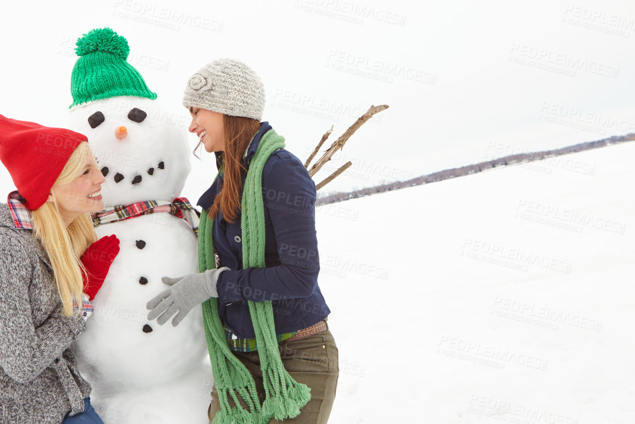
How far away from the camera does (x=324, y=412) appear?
1640 mm

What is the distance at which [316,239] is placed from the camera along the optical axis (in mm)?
1535

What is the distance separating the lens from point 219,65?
1.68 metres

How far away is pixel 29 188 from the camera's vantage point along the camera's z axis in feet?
4.75

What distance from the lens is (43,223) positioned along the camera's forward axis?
58.1 inches

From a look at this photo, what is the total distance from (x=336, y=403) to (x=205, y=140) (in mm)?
2182

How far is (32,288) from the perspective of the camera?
1408mm

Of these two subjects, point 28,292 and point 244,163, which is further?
point 244,163

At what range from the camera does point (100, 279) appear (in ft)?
5.21

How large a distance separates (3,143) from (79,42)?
1.73ft

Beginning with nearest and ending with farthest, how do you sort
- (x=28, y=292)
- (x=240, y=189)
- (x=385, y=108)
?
(x=28, y=292) → (x=240, y=189) → (x=385, y=108)

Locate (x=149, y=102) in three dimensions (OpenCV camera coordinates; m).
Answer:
(-0.61, -0.39, 1.82)

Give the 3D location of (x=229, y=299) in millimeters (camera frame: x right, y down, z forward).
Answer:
(-273, 267, 1546)

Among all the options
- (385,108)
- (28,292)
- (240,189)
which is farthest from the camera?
(385,108)

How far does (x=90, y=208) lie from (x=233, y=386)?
73cm

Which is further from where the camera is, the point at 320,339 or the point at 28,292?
the point at 320,339

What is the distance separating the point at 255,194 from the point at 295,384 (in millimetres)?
611

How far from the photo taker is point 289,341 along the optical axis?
1.70 meters

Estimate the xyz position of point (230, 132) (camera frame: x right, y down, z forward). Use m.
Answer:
(-0.29, -0.26, 1.67)

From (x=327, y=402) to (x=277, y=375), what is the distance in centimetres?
20

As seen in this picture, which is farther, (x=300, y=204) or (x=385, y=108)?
(x=385, y=108)

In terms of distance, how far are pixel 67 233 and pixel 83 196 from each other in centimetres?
12

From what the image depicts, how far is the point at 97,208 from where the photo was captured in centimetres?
156
